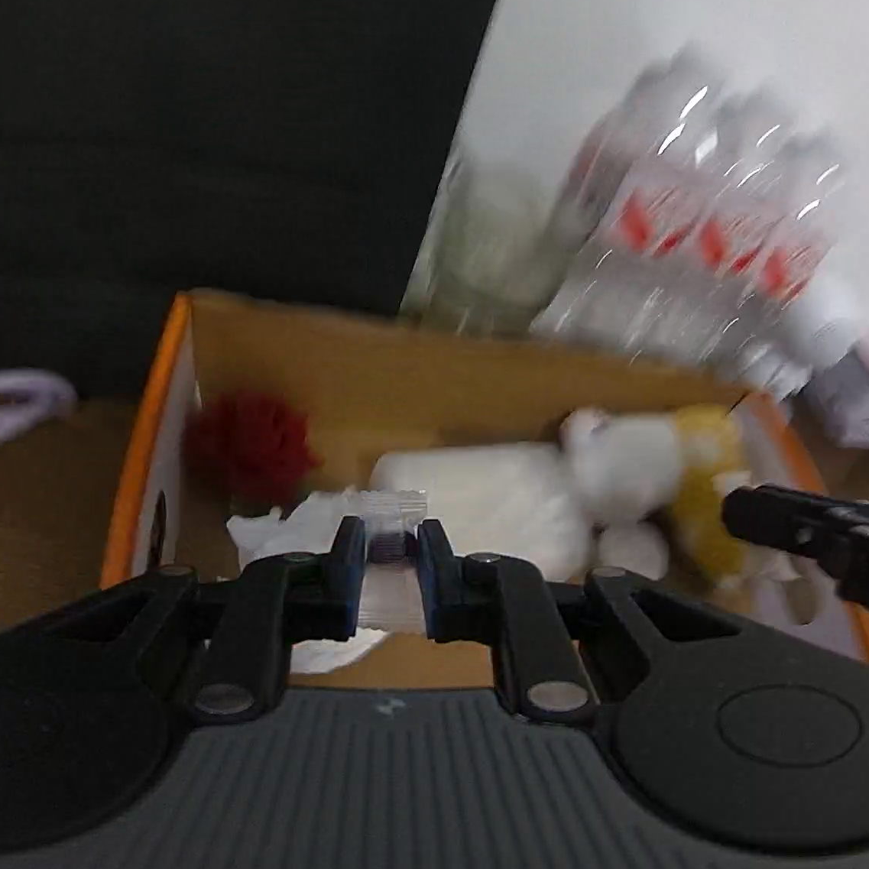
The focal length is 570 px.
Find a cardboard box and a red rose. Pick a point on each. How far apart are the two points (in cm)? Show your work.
Cardboard box: pixel (376, 387), depth ≈ 26.7 cm
Red rose: pixel (244, 443), depth ≈ 23.1 cm
Difference in the image plane ≈ 5.9 cm
Depth difference = 26.7 - 23.1 = 3.6 cm
Total distance = √(difference in the image plane² + depth difference²) = √(5.9² + 3.6²) = 6.9 cm
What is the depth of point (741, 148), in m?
0.28
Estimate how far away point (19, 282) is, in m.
0.22
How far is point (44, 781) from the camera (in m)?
0.04
